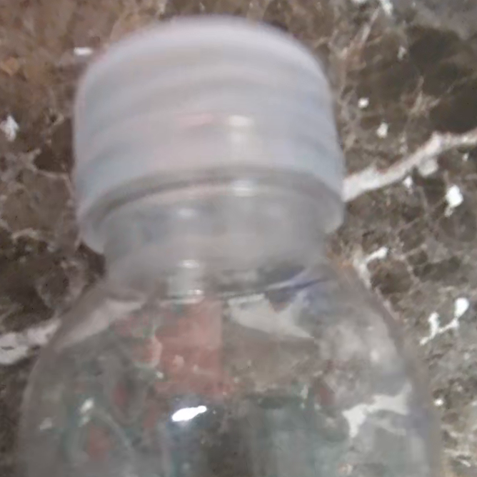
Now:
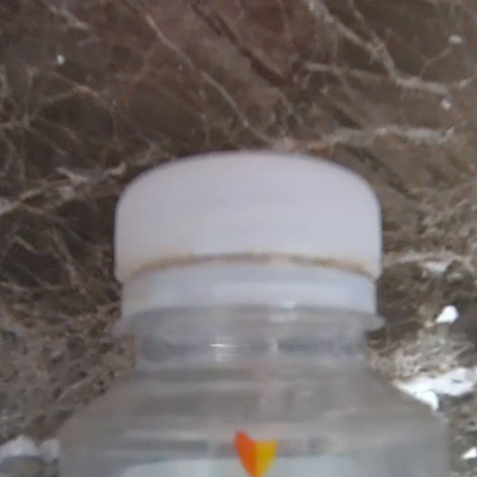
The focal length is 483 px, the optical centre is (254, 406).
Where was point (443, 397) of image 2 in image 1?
out of view
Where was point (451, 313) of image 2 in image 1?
out of view
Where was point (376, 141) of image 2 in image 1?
out of view
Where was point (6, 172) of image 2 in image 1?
out of view
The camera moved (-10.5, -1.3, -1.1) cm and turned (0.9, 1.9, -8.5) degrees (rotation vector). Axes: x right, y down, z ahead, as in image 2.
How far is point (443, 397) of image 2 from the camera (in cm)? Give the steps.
Same point in image 1: out of view, so can't triangulate
Depth ≈ 11.6 cm
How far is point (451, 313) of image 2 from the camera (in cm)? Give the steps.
Same point in image 1: out of view, so can't triangulate
Depth ≈ 11.6 cm
